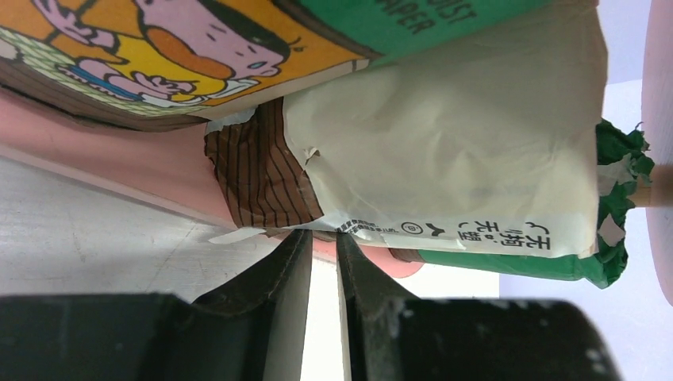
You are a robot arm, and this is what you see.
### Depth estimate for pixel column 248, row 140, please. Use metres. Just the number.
0.134

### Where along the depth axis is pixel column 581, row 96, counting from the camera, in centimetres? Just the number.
7.8

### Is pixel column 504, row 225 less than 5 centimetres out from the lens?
No.

